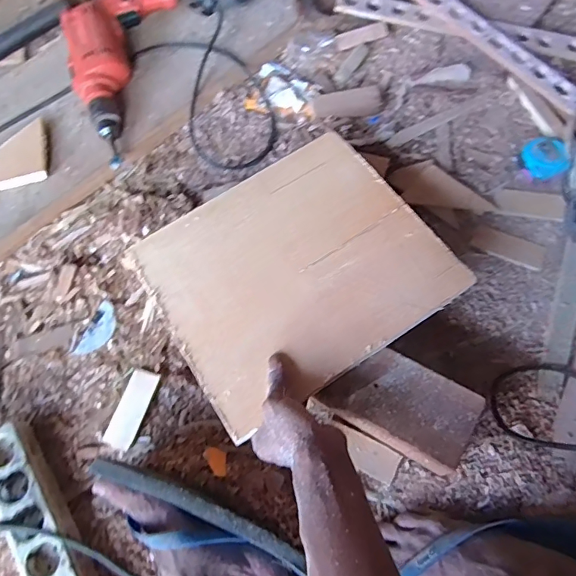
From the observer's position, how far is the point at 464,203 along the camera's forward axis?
0.660 meters

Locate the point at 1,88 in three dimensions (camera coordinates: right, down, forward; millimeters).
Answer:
(-469, -327, 754)

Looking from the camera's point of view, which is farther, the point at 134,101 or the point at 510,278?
the point at 134,101

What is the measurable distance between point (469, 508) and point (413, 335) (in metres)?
0.205

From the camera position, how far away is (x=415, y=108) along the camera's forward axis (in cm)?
74.6

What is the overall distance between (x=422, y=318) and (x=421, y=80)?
45.6cm

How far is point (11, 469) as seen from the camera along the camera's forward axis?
53.1 centimetres

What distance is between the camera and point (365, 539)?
0.345 metres

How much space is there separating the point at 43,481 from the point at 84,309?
8.69 inches

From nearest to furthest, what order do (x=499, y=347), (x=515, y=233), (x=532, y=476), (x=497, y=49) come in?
(x=532, y=476) < (x=499, y=347) < (x=515, y=233) < (x=497, y=49)

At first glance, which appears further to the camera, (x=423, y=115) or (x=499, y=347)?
(x=423, y=115)

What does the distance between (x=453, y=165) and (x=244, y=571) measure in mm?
604

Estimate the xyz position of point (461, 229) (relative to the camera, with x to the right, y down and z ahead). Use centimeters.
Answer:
(24.7, -8.4, 65.6)

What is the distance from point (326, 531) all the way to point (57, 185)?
58.6 cm

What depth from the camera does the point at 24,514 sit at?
50.9cm

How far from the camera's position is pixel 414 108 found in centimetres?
74.5

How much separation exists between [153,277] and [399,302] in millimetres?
292

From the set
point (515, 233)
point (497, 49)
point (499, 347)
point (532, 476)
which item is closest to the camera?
point (532, 476)

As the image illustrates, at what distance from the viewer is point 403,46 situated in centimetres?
80.3

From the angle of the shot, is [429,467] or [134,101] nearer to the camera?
[429,467]

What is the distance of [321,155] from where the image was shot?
2.031ft

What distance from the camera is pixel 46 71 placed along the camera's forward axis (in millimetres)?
773

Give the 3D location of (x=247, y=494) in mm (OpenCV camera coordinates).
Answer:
(-45, 229, 511)
